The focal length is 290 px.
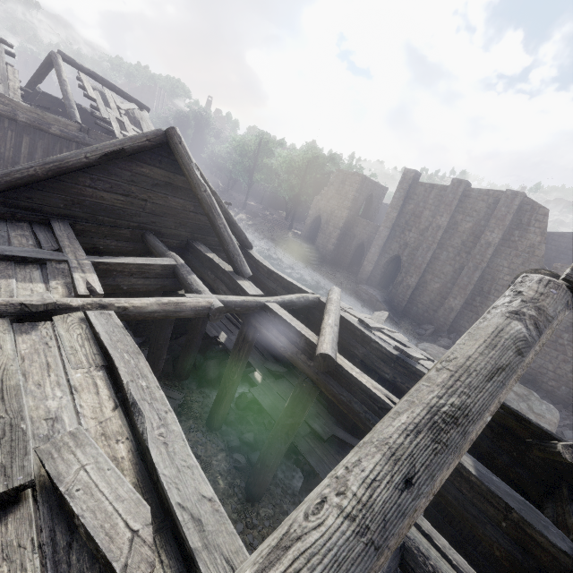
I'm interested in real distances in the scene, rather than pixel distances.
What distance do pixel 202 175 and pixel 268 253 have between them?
80.3ft

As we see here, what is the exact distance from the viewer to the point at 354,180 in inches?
1299

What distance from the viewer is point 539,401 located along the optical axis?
52.0 ft

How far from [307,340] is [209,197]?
197 inches

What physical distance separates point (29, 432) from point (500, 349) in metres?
4.00

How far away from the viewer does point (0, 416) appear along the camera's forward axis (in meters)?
2.67

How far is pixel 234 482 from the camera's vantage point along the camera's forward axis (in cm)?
811

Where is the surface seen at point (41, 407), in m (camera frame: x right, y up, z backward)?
(-2.54, -1.26, -2.98)

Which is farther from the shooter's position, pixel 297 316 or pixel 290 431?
pixel 297 316

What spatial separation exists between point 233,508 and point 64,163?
31.6 feet

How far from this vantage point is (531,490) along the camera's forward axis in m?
5.73

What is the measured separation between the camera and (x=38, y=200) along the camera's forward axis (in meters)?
7.20

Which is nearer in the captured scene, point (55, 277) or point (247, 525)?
point (55, 277)

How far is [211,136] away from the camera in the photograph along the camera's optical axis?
197ft

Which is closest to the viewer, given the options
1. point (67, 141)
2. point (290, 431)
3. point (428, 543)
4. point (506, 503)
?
point (428, 543)

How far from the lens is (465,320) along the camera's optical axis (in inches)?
956

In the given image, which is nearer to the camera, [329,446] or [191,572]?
[191,572]

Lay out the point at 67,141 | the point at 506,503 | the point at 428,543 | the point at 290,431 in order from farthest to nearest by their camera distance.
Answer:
the point at 67,141, the point at 290,431, the point at 506,503, the point at 428,543

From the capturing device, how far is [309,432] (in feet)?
26.6

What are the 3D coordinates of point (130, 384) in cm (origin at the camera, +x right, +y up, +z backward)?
(-191, -120, -350)

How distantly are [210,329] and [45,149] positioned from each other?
1130 centimetres

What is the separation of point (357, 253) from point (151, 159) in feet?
104

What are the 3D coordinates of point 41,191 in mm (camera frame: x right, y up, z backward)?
(-6113, 2380, -7152)
